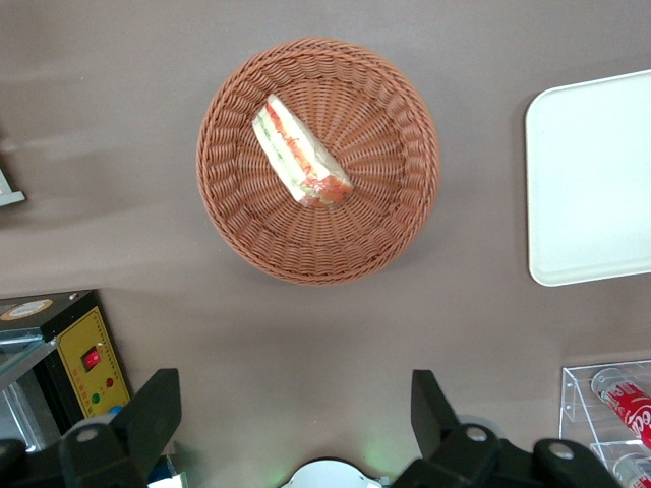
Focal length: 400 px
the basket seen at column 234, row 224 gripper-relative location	Left: 4 inches / up: 1 inch / forward: 14 inches
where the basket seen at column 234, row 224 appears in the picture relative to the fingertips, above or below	Above
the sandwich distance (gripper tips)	12 inches
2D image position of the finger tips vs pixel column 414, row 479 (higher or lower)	Higher
